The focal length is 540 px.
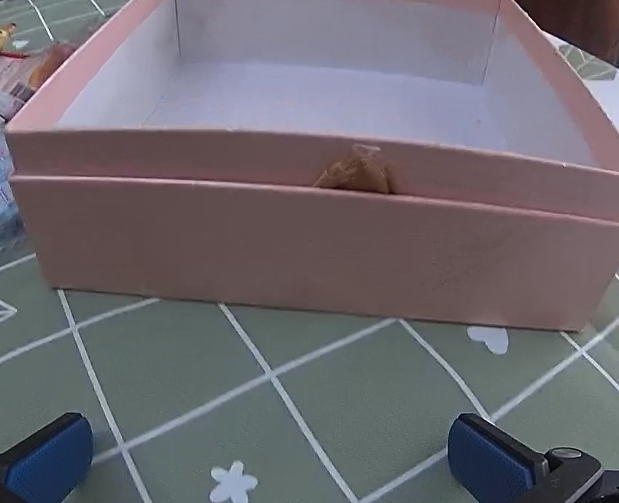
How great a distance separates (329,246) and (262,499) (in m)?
0.076

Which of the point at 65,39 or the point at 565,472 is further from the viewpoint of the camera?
the point at 65,39

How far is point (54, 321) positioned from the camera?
17.4 centimetres

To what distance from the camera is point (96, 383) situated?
15.8cm

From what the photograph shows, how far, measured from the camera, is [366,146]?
0.143 m

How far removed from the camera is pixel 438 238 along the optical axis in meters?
0.158

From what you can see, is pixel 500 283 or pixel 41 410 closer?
pixel 41 410

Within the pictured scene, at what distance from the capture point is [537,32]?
0.231m

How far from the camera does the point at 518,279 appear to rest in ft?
0.551

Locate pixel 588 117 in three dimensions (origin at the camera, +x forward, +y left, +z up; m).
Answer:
(0.183, -0.106, 0.052)

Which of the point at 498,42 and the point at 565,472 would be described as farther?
the point at 498,42

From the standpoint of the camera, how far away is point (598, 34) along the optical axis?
30.14 inches

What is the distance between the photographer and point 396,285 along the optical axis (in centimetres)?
17.3

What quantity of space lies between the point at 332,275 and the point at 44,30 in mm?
364

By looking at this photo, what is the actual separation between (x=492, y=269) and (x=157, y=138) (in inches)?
4.25

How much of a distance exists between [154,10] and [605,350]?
0.263 metres

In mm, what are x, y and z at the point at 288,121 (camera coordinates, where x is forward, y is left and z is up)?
(276, 10, 67)

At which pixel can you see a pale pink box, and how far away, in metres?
(328, 238), 0.161 metres

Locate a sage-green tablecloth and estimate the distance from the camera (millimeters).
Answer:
(335, 384), 164 millimeters
